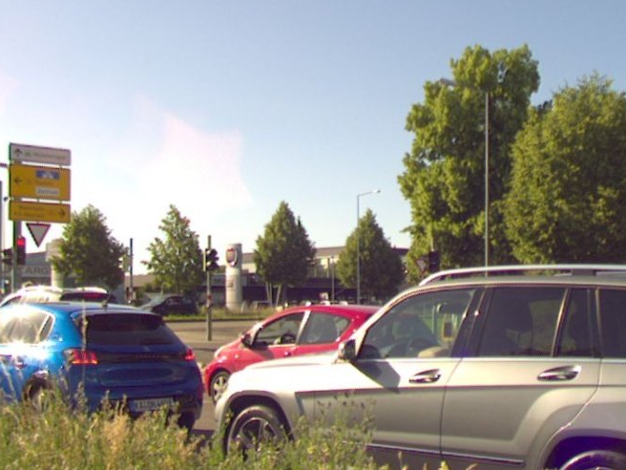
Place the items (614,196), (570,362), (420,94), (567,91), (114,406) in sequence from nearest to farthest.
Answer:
(570,362) → (114,406) → (614,196) → (567,91) → (420,94)

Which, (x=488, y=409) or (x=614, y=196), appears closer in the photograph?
(x=488, y=409)

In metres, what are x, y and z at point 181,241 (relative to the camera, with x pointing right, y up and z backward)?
(-10.33, -0.50, -75.18)

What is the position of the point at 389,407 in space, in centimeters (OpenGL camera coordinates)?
(48, -104, -588)

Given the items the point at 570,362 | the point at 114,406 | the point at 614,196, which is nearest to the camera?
the point at 570,362

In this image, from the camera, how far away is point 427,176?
1797 inches

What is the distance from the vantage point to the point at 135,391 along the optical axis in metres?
9.25

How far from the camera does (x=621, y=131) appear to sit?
26.9m

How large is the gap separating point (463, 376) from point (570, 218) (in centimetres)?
2120

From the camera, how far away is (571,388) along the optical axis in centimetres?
512

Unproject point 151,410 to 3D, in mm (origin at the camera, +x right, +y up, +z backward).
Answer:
(-1575, -1663, -9247)

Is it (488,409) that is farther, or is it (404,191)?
(404,191)

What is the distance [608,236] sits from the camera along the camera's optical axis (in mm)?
25778

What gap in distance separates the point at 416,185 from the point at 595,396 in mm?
40026

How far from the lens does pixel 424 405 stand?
5727 millimetres

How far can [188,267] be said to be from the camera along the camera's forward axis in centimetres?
7561

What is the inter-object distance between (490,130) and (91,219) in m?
36.9

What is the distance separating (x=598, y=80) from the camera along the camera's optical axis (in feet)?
91.4

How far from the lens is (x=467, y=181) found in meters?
42.1

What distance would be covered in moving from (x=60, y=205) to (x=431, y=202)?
1860 centimetres

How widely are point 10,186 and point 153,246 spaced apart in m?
49.8

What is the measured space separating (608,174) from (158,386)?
19236 millimetres

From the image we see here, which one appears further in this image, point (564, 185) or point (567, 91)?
point (567, 91)
